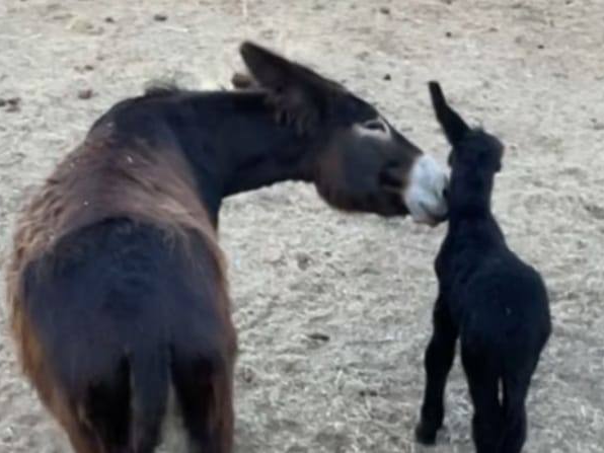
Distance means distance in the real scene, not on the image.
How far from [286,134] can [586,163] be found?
8.91ft

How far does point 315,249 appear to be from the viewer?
5.88 m

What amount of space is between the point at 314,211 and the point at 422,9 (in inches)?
120

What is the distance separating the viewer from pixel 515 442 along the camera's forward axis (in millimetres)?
4136

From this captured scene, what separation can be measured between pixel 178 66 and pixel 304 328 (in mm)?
2822

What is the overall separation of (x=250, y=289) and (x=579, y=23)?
4.02 metres

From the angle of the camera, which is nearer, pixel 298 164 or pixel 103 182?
pixel 103 182

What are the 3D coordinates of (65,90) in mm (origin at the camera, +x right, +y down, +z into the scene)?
(-1232, -707, 7379)

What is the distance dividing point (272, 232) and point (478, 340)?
6.99ft

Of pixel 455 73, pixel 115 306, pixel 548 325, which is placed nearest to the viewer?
pixel 115 306

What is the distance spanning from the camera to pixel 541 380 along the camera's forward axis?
499cm

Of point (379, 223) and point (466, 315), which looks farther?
point (379, 223)

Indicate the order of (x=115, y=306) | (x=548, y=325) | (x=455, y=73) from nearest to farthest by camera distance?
1. (x=115, y=306)
2. (x=548, y=325)
3. (x=455, y=73)

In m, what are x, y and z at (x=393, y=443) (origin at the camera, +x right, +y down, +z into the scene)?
(0.30, 0.71, 4.64)

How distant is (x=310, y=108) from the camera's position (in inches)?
173

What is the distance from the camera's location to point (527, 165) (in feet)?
22.1

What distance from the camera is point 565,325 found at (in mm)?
5339

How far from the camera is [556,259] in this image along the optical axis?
584 cm

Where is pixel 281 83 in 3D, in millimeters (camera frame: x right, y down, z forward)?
(-64, -440, 4367)

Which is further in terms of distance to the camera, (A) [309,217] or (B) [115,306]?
(A) [309,217]

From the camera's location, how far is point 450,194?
4.38m

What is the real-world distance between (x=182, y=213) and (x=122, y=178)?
19 centimetres

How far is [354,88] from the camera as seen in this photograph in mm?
7473
